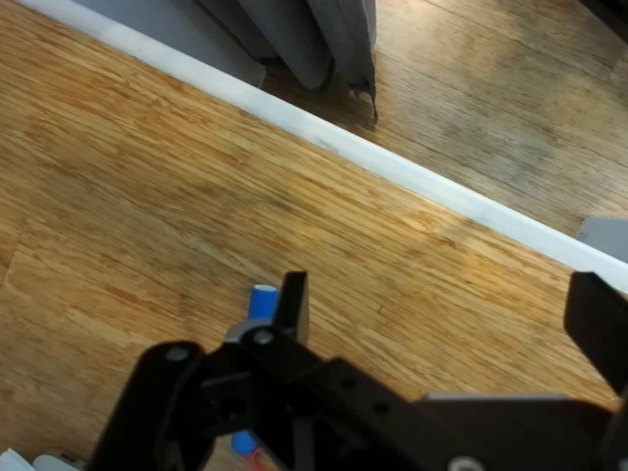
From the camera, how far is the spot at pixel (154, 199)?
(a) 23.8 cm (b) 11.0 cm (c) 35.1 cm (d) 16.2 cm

c

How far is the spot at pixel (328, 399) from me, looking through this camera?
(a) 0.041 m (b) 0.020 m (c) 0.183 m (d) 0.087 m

d

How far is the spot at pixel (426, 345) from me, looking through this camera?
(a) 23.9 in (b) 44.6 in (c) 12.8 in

c

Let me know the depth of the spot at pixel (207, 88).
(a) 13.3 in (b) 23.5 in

a

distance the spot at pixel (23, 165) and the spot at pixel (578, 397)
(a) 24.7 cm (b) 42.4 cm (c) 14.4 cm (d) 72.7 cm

b

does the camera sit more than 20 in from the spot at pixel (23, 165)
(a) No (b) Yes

a

